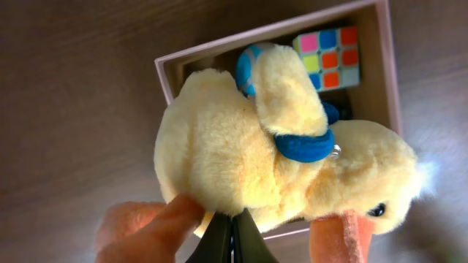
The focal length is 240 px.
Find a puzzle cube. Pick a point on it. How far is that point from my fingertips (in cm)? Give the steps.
Where the fingertips would meet: at (232, 216), depth: about 9.5 cm
Puzzle cube: at (325, 47), depth: about 22.7 cm
Forward = object depth - fingertip depth = 22.7 - 9.5 = 13.2 cm
Right of the fingertips: about 8.8 cm
Down from the fingertips: about -11.5 cm
Total distance = sqrt(forward^2 + right^2 + down^2) = sqrt(13.2^2 + 8.8^2 + (-11.5)^2) = 19.6 cm
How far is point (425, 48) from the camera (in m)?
0.276
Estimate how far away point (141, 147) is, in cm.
32.2
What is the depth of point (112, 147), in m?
0.324
